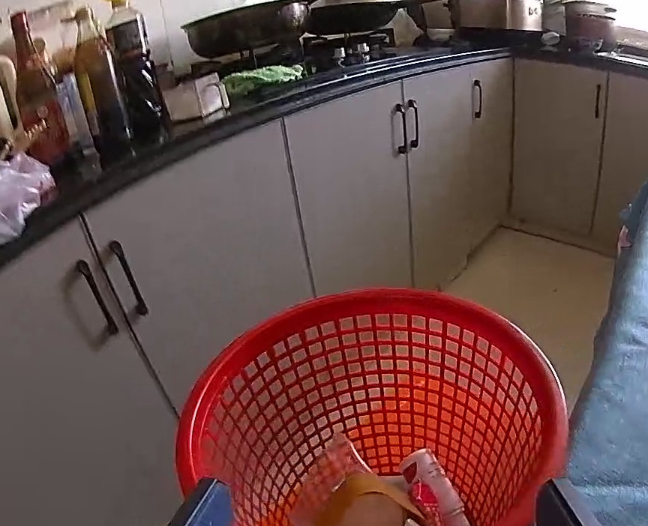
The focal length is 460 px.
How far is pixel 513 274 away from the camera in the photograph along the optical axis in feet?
5.05

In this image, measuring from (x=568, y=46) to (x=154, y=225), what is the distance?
1700 mm

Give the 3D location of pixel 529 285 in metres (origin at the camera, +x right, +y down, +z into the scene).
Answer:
(0.704, 0.058, 1.479)

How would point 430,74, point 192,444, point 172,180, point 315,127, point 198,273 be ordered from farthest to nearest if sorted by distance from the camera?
point 430,74
point 315,127
point 198,273
point 172,180
point 192,444

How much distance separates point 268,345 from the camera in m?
0.30

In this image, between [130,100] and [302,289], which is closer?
[130,100]

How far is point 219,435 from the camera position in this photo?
25.6cm

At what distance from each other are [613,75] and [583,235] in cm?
66.2

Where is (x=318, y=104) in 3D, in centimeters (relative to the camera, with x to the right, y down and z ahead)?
(-1.7, -31.0, 86.2)

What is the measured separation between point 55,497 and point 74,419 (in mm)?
142

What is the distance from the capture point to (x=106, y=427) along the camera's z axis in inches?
25.67

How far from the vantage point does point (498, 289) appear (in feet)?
4.86

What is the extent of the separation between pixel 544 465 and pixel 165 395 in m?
0.69

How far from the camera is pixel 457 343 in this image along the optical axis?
289 mm

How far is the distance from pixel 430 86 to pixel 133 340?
0.94m

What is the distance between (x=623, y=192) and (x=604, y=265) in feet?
0.97

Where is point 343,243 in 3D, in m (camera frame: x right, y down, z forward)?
(0.042, -0.043, 1.034)

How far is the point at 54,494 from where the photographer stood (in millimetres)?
580

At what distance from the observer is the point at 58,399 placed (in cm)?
58.0

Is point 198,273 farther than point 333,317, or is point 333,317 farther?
point 198,273

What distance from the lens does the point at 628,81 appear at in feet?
4.11

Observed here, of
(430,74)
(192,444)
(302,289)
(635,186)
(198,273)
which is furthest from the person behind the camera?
(635,186)

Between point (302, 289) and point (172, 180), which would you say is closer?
point (172, 180)
